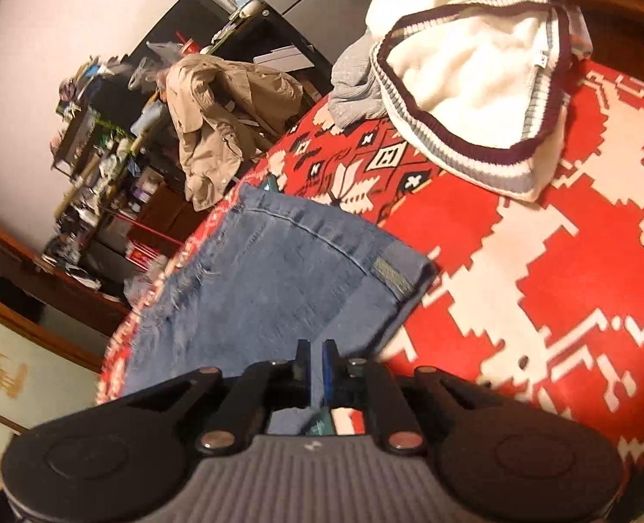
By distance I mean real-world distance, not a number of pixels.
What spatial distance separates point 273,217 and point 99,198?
2.073m

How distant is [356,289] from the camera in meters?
0.178

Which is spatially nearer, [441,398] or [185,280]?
[441,398]

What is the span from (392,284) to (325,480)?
0.126 meters

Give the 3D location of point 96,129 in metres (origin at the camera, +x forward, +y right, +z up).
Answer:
(1.701, -1.574, 0.947)

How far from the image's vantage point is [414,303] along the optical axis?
0.149 metres

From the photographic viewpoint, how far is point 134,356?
384 millimetres

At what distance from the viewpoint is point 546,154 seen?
0.386 feet

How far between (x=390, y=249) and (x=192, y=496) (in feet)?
0.517

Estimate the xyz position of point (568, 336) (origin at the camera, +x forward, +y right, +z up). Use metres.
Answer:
(0.092, 0.093, -0.027)

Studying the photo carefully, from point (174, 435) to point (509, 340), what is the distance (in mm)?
118

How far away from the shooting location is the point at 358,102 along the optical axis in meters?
0.282

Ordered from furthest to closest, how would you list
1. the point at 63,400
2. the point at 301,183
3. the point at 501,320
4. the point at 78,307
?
the point at 78,307
the point at 63,400
the point at 301,183
the point at 501,320

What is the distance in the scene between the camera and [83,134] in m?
1.781

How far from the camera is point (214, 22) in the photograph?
1377 mm

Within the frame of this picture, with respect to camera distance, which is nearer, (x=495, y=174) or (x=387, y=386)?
(x=387, y=386)

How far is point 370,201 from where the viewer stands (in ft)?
0.701

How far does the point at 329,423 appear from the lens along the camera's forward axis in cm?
14.2

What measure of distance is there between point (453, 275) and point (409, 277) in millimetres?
24

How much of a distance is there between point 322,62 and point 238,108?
584 millimetres

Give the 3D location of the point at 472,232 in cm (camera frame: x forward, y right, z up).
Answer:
(14.6, 7.4, 1.5)

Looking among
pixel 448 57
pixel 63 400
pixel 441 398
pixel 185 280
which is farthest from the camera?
pixel 63 400
